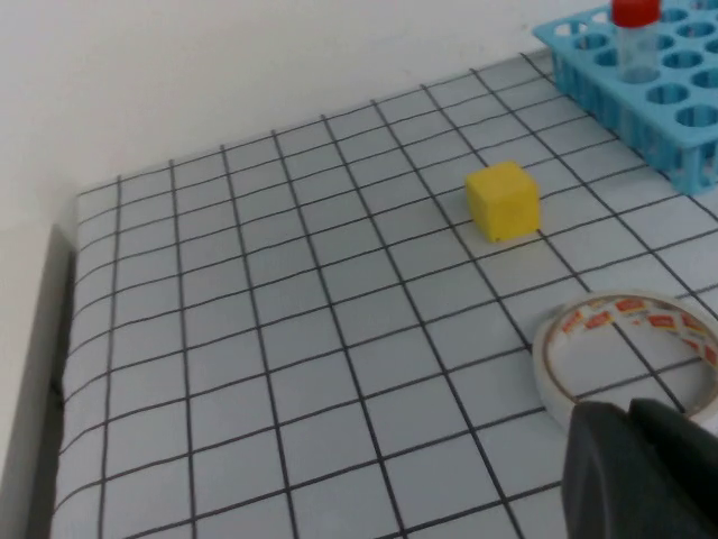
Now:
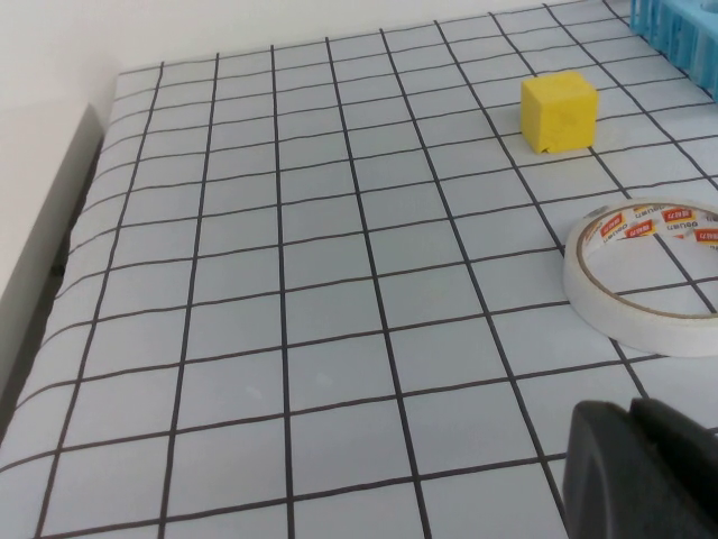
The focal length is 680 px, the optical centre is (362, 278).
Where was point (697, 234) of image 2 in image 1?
[651, 320]
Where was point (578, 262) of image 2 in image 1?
[546, 369]
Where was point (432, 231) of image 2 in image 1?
[407, 341]
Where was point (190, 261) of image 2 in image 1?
[183, 401]
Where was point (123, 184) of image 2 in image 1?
[105, 321]
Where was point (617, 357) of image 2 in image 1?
hidden
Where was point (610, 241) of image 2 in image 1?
[573, 336]
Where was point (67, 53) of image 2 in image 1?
[23, 179]
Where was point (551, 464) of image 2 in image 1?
out of view
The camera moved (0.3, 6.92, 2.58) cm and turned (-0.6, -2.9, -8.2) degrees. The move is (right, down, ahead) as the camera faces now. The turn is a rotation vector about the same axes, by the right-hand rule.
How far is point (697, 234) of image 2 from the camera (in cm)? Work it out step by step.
In image 1: (651, 320)
Lens distortion: small
Corrected for the turn = (651, 320) rotated by (0.6, 2.9, 8.2) degrees = (683, 358)
Disparity in y = 358 − 234 = 124 px
Pixels from centre = 358 − 278 = 80 px
Depth = (focal length × move down − pixels from centre × move ahead) / disparity = (680 × 6.92 − 80 × 2.58) / 124 = (4705.6 − 206.4) / 124 = 4499.2 / 124 = 36.3 cm
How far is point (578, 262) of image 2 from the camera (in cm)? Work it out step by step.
In image 1: (546, 369)
Lens distortion: small
Corrected for the turn = (546, 369) rotated by (0.6, 2.9, 8.2) degrees = (568, 391)
Disparity in y = 391 − 262 = 129 px
Pixels from centre = 391 − 278 = 113 px
Depth = (focal length × move down − pixels from centre × move ahead) / disparity = (680 × 6.92 − 113 × 2.58) / 129 = (4705.6 − 291.54) / 129 = 4414.06 / 129 = 34.2 cm
